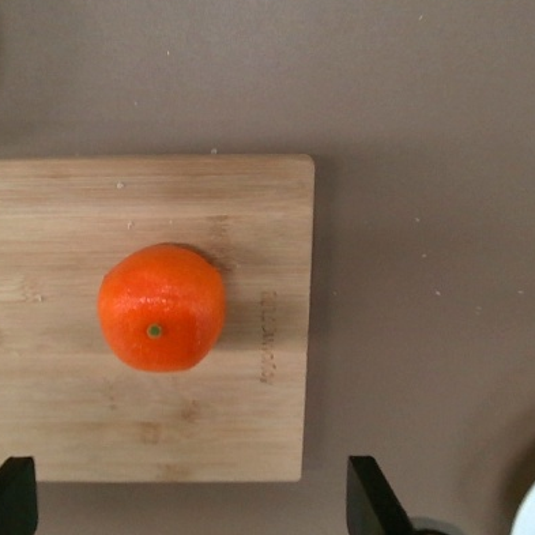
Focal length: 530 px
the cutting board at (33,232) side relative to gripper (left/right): Left
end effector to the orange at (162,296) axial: 0.119 meters
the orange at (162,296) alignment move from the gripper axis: 0.023 meters left / 0.037 meters up
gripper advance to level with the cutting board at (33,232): 0.166 meters
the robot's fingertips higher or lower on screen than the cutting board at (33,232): Lower
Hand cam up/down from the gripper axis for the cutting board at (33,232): Up
